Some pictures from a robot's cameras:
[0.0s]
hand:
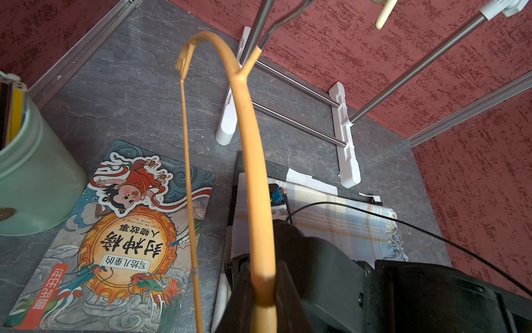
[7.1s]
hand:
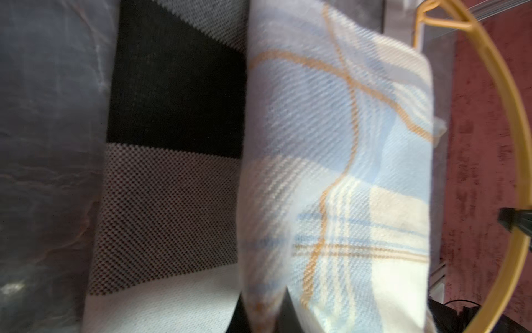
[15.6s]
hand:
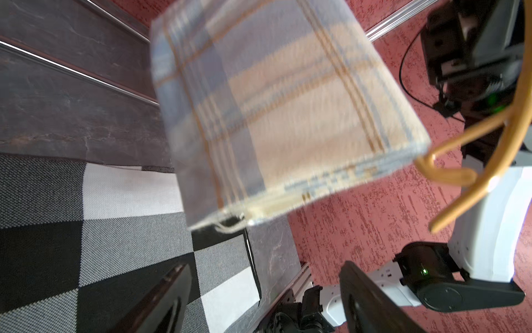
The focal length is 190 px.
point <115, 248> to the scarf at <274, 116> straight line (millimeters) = 286
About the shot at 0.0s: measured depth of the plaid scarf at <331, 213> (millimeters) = 436
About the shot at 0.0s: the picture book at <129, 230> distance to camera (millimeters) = 270
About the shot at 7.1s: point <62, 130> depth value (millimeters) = 92
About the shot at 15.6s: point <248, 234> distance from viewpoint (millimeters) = 537
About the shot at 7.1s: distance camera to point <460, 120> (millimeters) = 597
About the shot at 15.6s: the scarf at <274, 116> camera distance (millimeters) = 151
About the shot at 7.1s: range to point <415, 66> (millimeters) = 154
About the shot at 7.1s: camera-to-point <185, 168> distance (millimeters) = 119
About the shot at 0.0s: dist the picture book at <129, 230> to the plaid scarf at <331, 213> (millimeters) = 390
